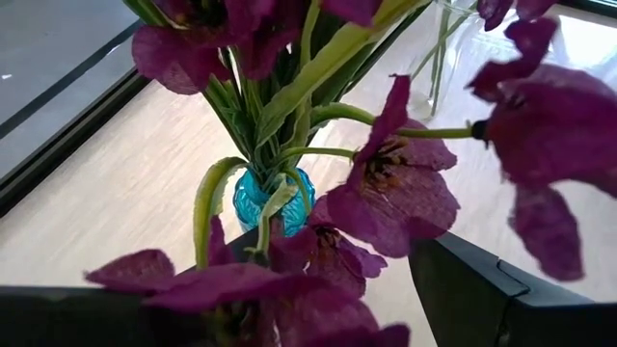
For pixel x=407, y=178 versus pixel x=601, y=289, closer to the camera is pixel x=407, y=178.
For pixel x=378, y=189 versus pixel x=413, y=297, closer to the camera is pixel x=378, y=189.
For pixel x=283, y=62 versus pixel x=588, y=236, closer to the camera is pixel x=283, y=62.
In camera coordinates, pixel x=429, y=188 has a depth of 0.085 m.
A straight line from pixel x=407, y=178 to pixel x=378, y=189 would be 0.009 m long.
